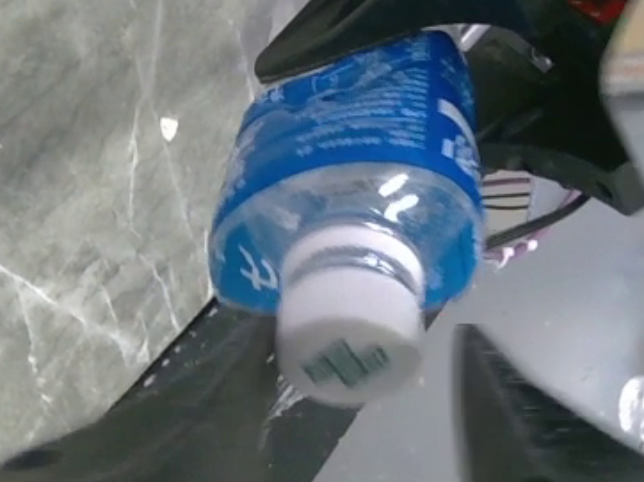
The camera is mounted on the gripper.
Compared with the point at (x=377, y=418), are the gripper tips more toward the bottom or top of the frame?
top
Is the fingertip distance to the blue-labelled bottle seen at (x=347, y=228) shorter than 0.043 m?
yes
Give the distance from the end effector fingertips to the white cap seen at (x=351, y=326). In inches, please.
0.7
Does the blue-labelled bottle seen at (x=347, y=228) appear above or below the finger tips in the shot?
above
